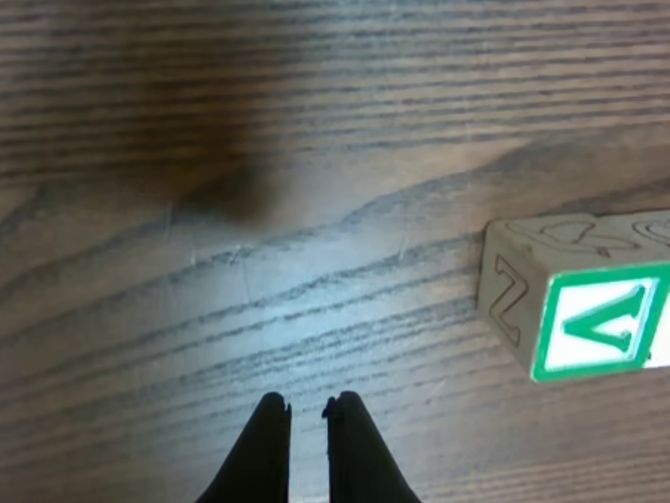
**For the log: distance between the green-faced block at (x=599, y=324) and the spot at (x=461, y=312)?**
3.8 cm

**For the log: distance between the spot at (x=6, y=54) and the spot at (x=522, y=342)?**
13.3 cm

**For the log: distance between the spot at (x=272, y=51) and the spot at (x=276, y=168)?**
2.7 cm

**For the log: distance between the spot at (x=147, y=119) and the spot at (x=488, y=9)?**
8.0 cm

